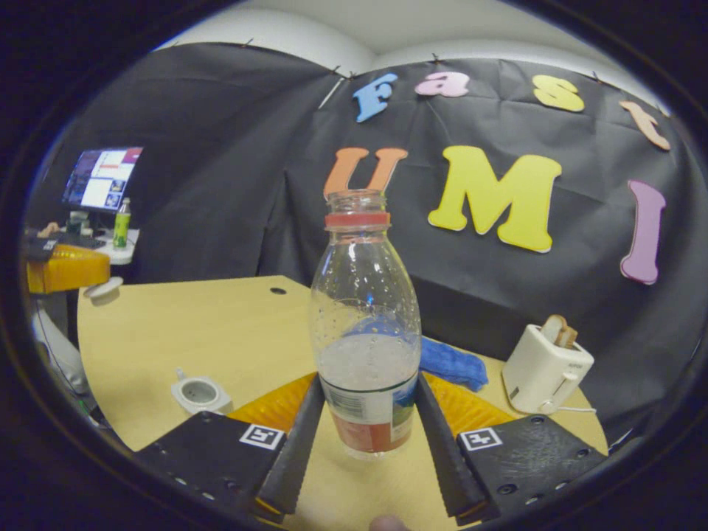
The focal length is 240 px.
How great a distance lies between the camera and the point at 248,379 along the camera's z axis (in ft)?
1.026

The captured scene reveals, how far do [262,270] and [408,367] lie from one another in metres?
1.073

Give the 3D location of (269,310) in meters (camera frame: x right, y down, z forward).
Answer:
(-0.231, 0.136, 0.604)

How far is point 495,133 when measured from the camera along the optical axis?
0.540 metres

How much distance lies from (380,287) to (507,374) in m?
0.537

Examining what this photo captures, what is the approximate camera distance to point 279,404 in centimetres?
9.5

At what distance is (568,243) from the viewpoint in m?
0.401

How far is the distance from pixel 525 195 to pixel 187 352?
0.870 m

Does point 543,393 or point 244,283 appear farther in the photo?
point 244,283

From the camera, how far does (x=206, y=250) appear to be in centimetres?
92.5

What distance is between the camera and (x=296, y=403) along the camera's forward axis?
0.098m

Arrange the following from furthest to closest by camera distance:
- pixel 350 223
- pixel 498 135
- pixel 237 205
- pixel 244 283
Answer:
pixel 237 205 > pixel 244 283 > pixel 498 135 > pixel 350 223

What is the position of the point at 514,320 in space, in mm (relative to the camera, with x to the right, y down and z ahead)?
(406, 158, 486)

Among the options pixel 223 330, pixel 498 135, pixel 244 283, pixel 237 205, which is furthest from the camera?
pixel 237 205

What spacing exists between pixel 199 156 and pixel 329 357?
130.5cm

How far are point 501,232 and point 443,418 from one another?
589 millimetres

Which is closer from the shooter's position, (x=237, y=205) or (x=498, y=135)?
(x=498, y=135)

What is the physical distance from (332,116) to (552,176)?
1.085 m

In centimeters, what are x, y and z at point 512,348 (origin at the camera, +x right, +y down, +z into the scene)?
(42.2, 25.4, 49.5)

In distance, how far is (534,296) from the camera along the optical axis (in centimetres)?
45.5

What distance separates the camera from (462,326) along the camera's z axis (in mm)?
577

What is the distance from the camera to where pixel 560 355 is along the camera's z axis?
0.843 ft

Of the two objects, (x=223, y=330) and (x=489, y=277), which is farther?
(x=489, y=277)
